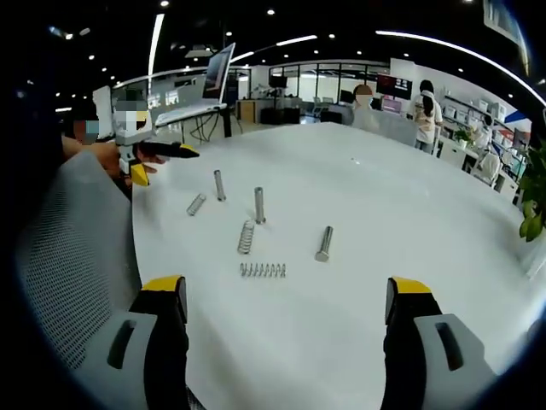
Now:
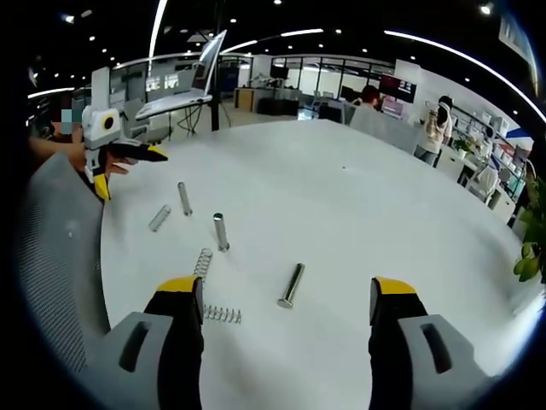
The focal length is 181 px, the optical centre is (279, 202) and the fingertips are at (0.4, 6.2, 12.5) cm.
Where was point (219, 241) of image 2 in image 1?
[257, 215]
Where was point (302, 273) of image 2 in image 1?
[331, 233]
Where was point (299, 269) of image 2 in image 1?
[328, 230]
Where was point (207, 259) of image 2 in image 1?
[250, 231]
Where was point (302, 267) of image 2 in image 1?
[331, 229]
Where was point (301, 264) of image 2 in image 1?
[330, 227]
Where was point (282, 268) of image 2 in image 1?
[314, 233]
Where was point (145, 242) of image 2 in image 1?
[183, 225]
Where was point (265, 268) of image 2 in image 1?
[300, 232]
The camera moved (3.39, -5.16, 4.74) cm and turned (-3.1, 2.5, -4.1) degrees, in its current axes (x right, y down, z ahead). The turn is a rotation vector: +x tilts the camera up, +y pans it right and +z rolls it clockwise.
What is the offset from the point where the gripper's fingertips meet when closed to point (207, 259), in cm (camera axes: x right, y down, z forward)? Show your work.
In image 1: (250, 231)
Lens distortion: too large to triangulate
Depth ~ 21.6 cm
Right of the camera ~ -9.5 cm
Down from the camera ~ 7.5 cm
From the fingertips = (right, down, depth) - fingertips = (-9.5, 7.5, 21.6) - (0.4, 6.2, 12.5) = (-9.9, 1.3, 9.1) cm
Would the fingertips close on that exact spot? no
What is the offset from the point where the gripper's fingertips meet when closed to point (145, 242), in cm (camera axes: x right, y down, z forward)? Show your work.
In image 1: (183, 225)
Lens distortion: too large to triangulate
Depth ~ 21.7 cm
Right of the camera ~ -20.7 cm
Down from the camera ~ 6.1 cm
From the fingertips = (right, down, depth) - fingertips = (-20.7, 6.1, 21.7) - (0.4, 6.2, 12.5) = (-21.1, -0.1, 9.2) cm
Would the fingertips close on that exact spot? no
